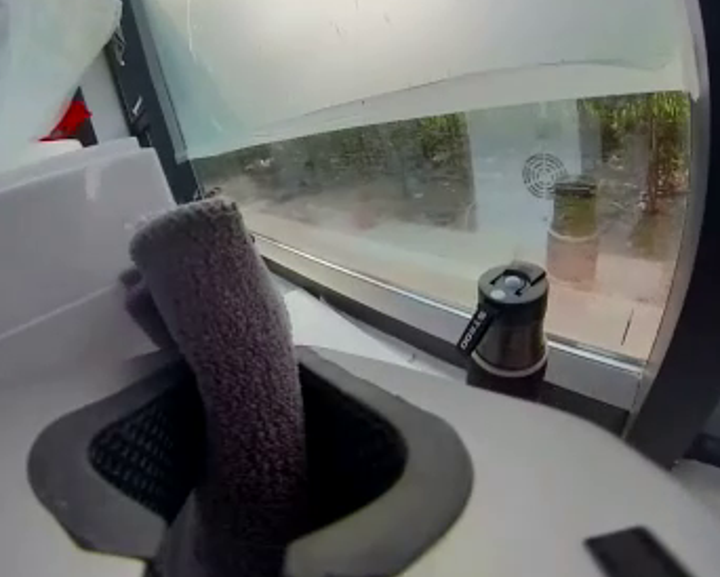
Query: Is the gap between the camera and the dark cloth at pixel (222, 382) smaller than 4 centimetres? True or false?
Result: false
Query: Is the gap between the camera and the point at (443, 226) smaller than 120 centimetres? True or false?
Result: true
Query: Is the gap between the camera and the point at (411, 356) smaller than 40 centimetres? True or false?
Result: false
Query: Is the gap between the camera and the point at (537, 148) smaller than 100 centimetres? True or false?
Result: true
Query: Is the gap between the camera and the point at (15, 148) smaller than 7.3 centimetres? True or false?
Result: false
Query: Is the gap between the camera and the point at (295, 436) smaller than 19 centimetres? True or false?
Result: true
